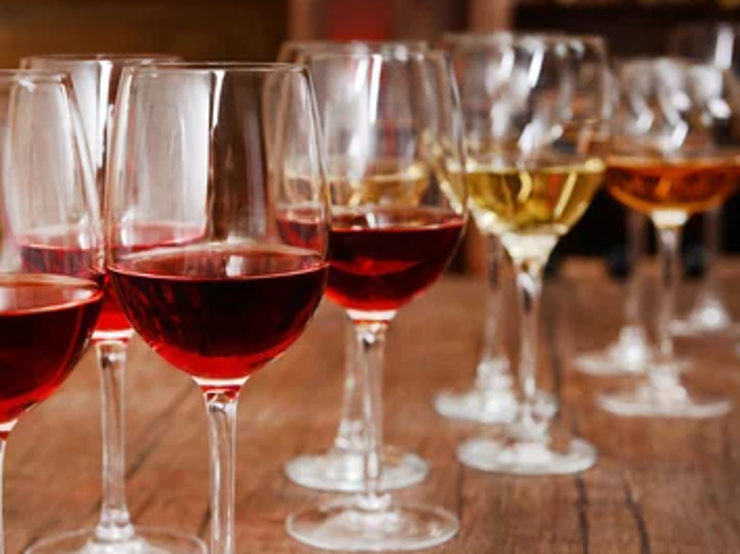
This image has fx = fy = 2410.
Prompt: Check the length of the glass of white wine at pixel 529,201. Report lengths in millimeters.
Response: 194

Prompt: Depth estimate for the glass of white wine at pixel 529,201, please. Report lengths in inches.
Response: 42.1

